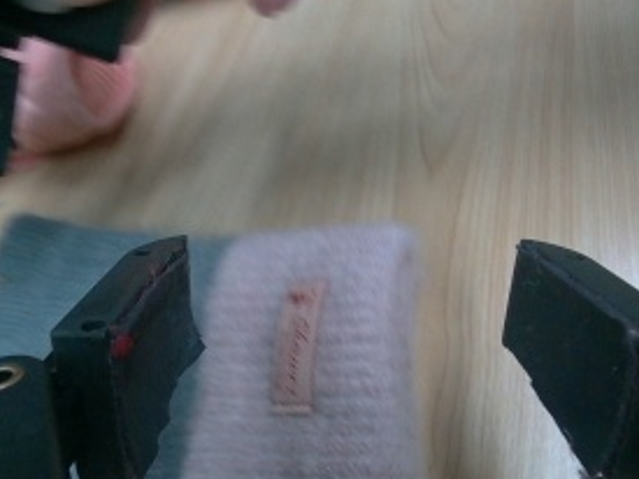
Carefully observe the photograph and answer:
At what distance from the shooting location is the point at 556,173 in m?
0.17

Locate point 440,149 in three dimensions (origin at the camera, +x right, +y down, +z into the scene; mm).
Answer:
(45, -33, 189)

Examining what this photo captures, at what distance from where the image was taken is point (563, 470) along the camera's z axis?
0.12 meters

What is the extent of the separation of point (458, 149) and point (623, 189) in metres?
0.05

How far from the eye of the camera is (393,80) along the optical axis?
21.7 cm

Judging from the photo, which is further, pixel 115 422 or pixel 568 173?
pixel 568 173

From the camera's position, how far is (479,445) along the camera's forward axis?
12.9cm

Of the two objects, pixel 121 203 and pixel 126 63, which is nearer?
pixel 121 203

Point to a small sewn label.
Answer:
[293, 352]

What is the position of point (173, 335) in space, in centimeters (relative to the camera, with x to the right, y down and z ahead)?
(-2.6, 1.7, 8.9)

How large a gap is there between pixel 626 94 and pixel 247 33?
17.7cm

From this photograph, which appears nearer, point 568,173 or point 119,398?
point 119,398

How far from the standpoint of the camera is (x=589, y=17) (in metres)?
0.21

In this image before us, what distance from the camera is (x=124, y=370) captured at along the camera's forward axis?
7.0 centimetres

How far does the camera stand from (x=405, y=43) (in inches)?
9.05

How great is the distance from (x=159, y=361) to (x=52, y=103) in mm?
171

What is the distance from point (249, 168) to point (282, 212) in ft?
0.10

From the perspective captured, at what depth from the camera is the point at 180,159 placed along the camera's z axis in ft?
0.72
